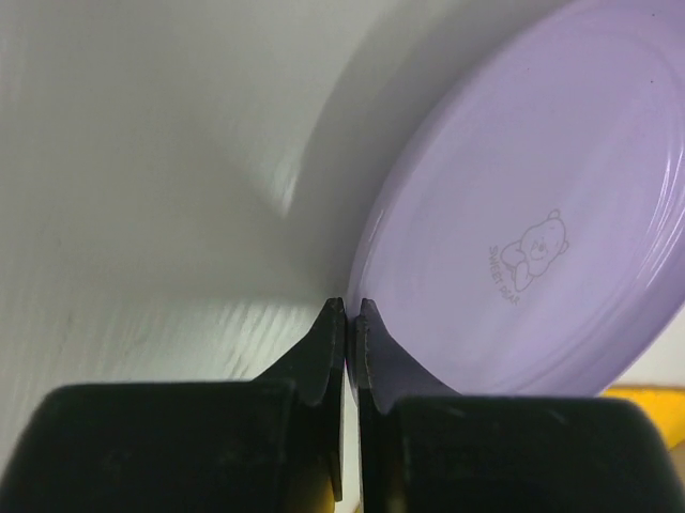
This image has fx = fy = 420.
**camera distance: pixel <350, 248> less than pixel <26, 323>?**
no

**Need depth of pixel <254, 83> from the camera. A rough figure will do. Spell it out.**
eleven centimetres

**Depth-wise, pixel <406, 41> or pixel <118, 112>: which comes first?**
pixel <118, 112>

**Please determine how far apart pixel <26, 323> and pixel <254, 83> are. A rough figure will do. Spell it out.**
nine centimetres

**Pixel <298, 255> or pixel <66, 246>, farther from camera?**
pixel <298, 255>

